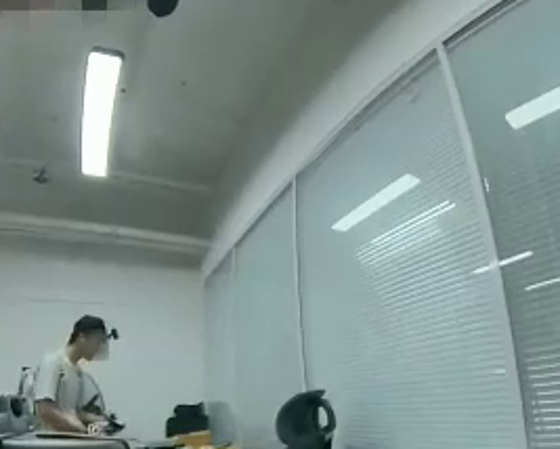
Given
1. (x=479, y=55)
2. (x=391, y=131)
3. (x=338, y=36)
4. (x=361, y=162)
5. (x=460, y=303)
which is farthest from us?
(x=338, y=36)

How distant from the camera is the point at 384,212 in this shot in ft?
3.995

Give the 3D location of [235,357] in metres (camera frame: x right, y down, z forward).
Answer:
(-0.387, 1.003, 2.440)

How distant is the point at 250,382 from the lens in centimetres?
211.8

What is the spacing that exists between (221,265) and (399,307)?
7.745 feet

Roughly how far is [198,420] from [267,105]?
3.058 meters

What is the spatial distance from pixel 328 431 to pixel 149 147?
11.033ft

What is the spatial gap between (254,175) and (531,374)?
2.397 m

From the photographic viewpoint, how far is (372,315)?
1143 mm

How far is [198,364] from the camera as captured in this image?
3431mm

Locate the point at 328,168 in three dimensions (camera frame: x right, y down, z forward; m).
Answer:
(0.237, -0.289, 1.700)

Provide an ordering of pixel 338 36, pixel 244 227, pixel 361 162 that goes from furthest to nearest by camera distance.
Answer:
pixel 244 227 > pixel 338 36 > pixel 361 162

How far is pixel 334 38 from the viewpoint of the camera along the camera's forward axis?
205.9 cm

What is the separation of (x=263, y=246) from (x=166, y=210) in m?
2.030

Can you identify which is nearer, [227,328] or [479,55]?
[479,55]

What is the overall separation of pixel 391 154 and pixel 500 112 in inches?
19.06

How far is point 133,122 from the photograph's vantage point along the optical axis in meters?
3.285

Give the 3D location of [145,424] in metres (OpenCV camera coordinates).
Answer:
(-1.532, 1.909, 3.000)

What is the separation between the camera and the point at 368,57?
1618 millimetres

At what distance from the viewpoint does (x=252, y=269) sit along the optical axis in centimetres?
238.1

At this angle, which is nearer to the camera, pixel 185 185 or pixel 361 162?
pixel 361 162

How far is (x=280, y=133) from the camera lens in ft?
7.896

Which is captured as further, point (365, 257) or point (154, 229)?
point (154, 229)
